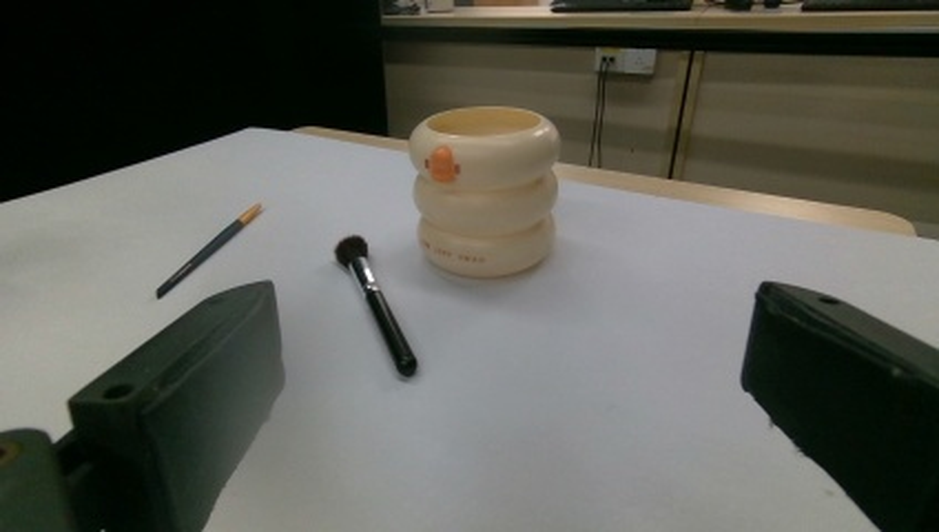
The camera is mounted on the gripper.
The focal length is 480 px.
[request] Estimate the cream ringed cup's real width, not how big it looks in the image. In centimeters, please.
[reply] 9.5 cm
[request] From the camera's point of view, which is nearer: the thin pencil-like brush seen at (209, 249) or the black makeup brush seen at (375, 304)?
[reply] The black makeup brush
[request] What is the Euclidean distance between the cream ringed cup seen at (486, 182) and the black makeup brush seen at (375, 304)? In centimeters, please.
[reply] 10.2 cm
